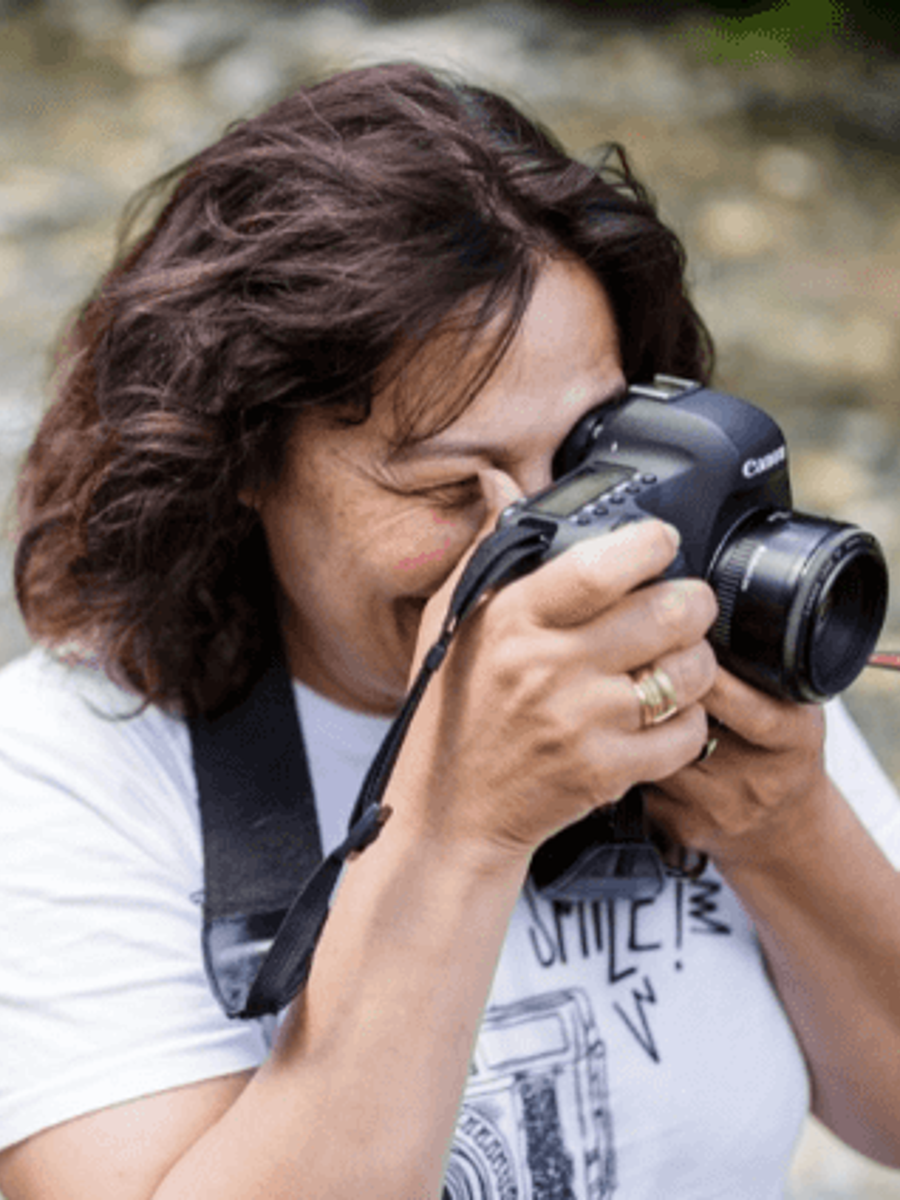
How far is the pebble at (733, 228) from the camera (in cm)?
344.1
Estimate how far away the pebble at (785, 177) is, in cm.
359.6
